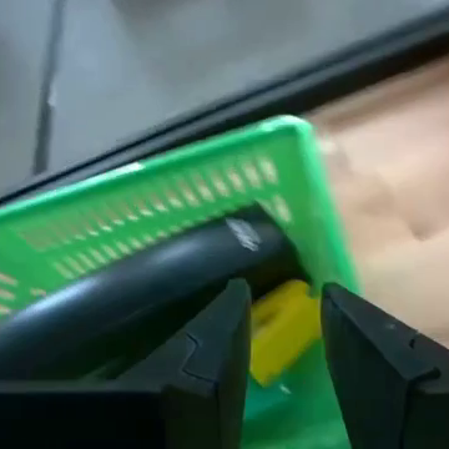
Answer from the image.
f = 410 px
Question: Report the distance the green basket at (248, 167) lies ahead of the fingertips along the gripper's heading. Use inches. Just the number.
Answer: 2.4

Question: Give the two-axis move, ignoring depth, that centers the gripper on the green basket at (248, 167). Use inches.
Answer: 0.4 left, then 0.9 up

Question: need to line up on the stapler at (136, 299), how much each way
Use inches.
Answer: 1.9 left, then 0.5 down

